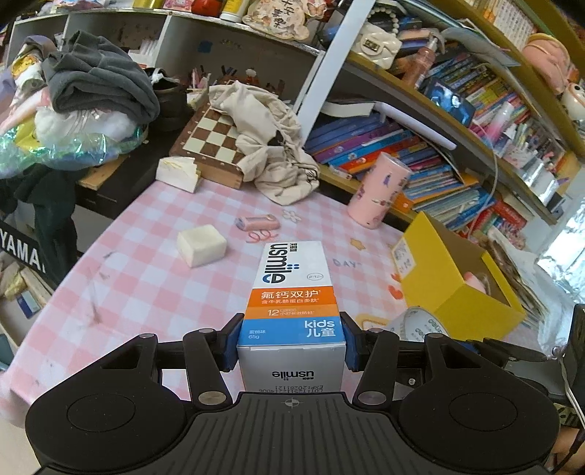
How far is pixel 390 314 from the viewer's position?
0.412 metres

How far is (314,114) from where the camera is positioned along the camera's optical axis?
1.721ft

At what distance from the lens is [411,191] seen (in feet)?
2.334

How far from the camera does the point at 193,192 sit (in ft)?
1.426

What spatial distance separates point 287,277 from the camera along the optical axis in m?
0.155

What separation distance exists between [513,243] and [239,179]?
92.4cm

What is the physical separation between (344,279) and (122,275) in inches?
12.51

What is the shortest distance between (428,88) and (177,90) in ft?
1.835

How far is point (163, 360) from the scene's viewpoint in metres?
0.086

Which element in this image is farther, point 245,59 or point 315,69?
point 245,59

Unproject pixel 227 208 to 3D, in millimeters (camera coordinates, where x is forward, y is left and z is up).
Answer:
(439, 109, 73)

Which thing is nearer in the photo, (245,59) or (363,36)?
(363,36)

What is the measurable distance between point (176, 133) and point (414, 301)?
539mm

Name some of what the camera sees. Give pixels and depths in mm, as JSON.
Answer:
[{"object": "pink cylinder", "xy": [378, 190], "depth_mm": 551}, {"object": "open yellow box", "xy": [453, 281], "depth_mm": 356}, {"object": "white block", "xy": [201, 245], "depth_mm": 312}, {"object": "cream cloth", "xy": [271, 146], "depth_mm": 469}, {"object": "tissue pack", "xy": [177, 174], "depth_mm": 412}, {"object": "chessboard", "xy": [216, 141], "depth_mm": 465}]

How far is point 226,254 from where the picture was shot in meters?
0.362

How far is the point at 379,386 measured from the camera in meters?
0.065

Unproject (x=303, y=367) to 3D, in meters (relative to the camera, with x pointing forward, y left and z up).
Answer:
(0.112, -0.004, -0.050)

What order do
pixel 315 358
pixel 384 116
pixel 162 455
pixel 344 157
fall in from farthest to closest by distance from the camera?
pixel 344 157
pixel 384 116
pixel 315 358
pixel 162 455
